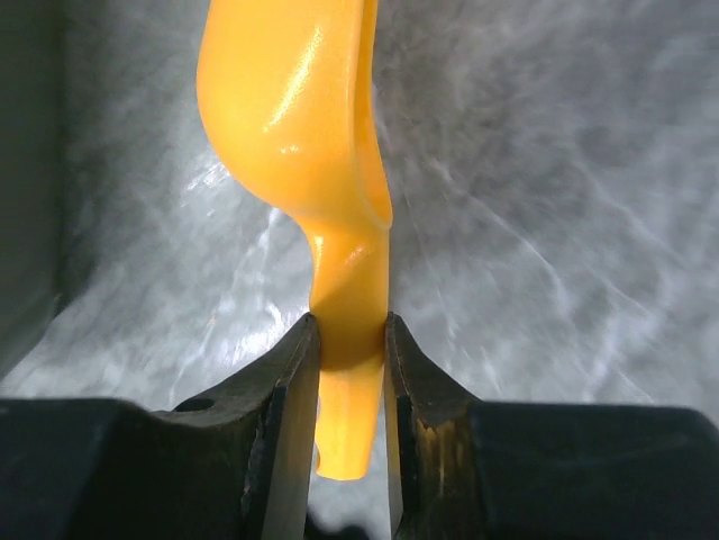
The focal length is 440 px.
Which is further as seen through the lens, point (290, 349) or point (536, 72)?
point (536, 72)

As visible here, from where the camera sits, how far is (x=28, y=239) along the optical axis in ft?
0.499

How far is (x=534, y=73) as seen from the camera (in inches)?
5.79

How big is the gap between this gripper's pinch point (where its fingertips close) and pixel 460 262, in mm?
53

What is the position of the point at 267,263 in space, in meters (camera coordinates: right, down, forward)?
(-0.041, -0.002, 0.180)

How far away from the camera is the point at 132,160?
0.167 metres

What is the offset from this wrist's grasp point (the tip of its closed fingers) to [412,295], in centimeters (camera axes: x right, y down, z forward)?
(2.4, -0.7, 3.2)

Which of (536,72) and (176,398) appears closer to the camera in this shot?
(536,72)

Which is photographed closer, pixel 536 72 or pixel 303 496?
pixel 303 496

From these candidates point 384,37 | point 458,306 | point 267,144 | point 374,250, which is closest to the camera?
point 267,144

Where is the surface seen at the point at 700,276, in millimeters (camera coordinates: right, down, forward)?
(130, 3, 171)

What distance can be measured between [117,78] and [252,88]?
0.330ft

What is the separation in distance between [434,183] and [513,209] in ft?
0.104

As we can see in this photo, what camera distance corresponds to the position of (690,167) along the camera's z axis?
0.155 metres

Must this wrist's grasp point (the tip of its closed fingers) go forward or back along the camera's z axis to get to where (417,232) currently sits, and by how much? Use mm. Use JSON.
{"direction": "forward", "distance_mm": 22}

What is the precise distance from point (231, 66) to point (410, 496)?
8.4cm

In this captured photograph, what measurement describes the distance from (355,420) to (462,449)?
11.8 cm

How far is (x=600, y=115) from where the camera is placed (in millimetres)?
151

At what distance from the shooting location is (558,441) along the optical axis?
1.25 inches

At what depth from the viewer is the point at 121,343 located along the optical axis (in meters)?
0.200

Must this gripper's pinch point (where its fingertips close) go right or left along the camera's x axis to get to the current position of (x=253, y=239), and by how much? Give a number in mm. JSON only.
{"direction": "left", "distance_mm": 40}

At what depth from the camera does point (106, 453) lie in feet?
0.112

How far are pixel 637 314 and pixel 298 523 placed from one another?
0.153 meters

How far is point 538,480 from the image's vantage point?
30 millimetres

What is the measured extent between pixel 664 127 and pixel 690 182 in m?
0.023

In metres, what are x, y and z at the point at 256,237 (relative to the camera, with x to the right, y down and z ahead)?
(-0.044, -0.012, 0.176)

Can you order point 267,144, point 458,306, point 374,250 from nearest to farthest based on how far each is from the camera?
point 267,144, point 374,250, point 458,306
